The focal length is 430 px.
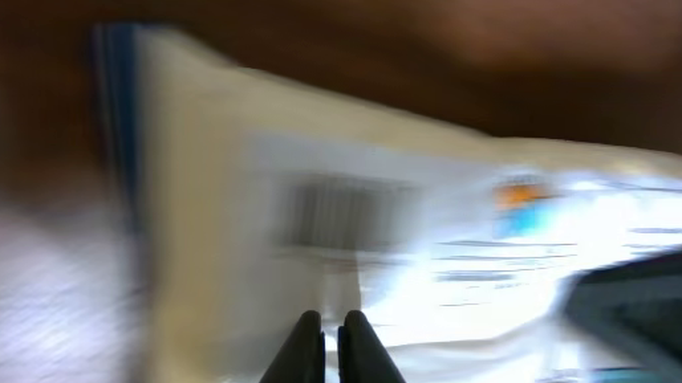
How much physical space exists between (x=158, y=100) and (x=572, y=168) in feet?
0.39

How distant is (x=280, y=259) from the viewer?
0.12 meters

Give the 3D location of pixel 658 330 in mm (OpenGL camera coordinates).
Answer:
(103, -45, -143)

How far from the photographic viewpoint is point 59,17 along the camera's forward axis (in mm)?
81

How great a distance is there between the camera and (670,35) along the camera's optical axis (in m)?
0.18

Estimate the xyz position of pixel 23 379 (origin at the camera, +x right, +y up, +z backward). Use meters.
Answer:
(-0.079, -0.047, -0.103)

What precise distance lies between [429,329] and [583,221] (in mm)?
59

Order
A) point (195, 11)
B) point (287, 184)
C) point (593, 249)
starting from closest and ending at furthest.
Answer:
point (195, 11)
point (287, 184)
point (593, 249)

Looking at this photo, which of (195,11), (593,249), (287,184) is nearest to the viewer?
(195,11)

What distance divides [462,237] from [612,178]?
50 mm

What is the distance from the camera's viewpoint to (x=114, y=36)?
0.09m

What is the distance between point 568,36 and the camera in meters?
0.15

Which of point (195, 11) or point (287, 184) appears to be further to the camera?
point (287, 184)

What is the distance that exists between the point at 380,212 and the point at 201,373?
6.8cm

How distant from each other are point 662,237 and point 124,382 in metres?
0.17

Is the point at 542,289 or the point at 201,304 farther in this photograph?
the point at 542,289

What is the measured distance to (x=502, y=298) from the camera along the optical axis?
0.467 ft

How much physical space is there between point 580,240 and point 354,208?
74 millimetres

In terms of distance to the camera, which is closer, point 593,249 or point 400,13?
point 400,13

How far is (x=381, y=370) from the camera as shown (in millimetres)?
70

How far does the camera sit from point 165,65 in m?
0.09

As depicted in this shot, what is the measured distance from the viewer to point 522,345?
0.15 meters

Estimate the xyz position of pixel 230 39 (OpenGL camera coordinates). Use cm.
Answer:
(-2.6, 3.5, -9.8)
